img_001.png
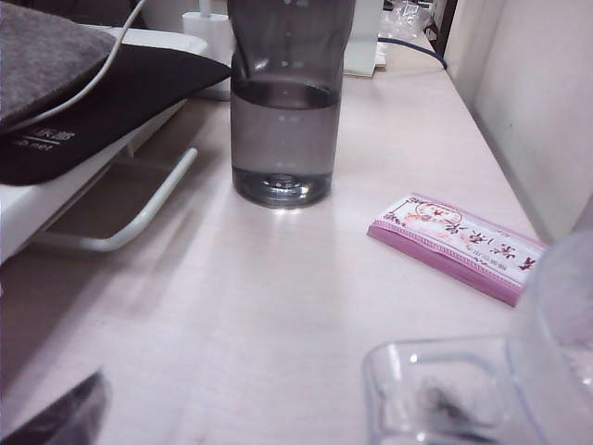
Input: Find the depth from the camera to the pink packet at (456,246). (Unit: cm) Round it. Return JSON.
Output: {"estimate_cm": 24}
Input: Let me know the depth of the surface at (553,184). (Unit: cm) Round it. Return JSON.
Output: {"estimate_cm": 33}
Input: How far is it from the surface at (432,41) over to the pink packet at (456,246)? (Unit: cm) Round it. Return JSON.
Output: {"estimate_cm": 69}
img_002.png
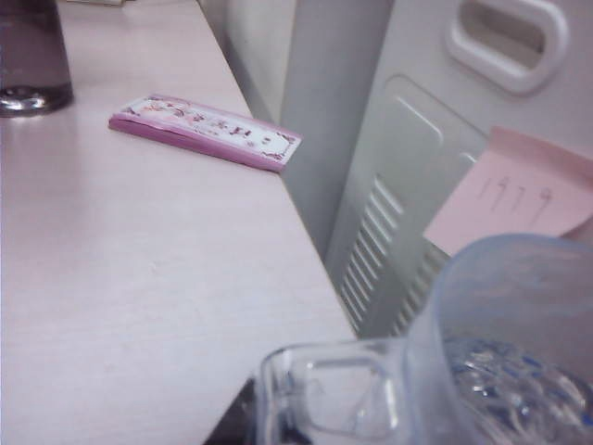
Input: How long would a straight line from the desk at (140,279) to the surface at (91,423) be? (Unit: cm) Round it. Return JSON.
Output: {"estimate_cm": 7}
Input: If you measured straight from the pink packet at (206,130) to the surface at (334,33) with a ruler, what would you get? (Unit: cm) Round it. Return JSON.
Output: {"estimate_cm": 14}
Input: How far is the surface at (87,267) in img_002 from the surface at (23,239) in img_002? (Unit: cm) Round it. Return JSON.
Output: {"estimate_cm": 4}
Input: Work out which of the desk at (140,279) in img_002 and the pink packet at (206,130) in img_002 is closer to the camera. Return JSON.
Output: {"estimate": "desk"}
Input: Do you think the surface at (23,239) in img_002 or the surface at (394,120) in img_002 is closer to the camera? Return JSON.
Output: {"estimate": "surface at (23,239) in img_002"}
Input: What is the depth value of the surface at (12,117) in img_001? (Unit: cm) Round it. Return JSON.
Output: {"estimate_cm": 19}
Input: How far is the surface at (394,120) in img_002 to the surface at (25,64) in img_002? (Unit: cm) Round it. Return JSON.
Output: {"estimate_cm": 26}
